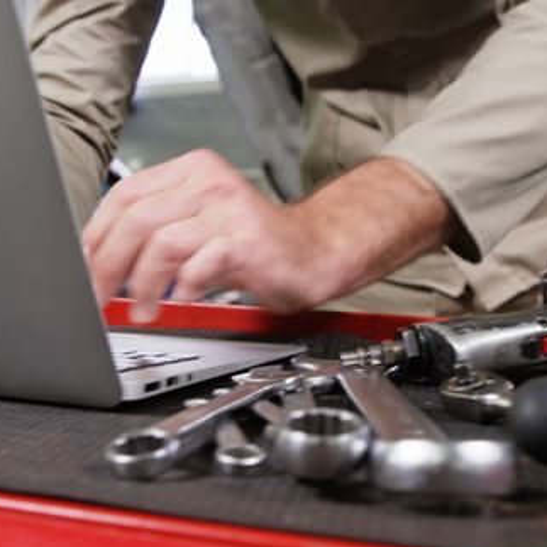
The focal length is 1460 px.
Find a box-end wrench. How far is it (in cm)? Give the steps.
Pixel: (183, 430)
Opposite edges: (110, 468), (298, 376)
Size in the image = sqrt((298 - 110)**2 + (468 - 376)**2) = 209 px
Real size ~ 8.3 cm
Distance = focal length * real size / size in the image = 1460 * 8.3 / 209 = 58.0 cm
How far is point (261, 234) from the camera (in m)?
0.681
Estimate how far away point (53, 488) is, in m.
0.549
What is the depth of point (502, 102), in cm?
82.1
